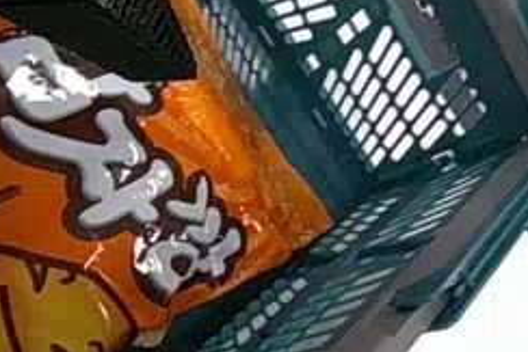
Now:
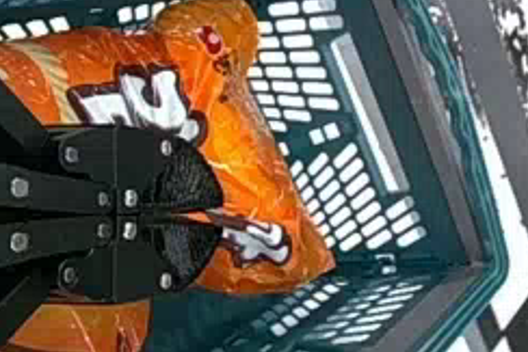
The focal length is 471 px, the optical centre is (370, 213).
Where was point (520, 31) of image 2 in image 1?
out of view
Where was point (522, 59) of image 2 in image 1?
out of view
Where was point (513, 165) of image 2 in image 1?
out of view
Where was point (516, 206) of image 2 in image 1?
out of view
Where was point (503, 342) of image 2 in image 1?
out of view
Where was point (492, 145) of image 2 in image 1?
out of view
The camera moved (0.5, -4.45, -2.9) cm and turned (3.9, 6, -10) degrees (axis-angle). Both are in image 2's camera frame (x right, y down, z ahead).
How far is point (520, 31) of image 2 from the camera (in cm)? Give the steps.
Same point in image 1: out of view, so can't triangulate
Depth by eye ≈ 217.2 cm
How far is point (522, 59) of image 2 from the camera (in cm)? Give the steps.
Same point in image 1: out of view, so can't triangulate
Depth by eye ≈ 215.9 cm
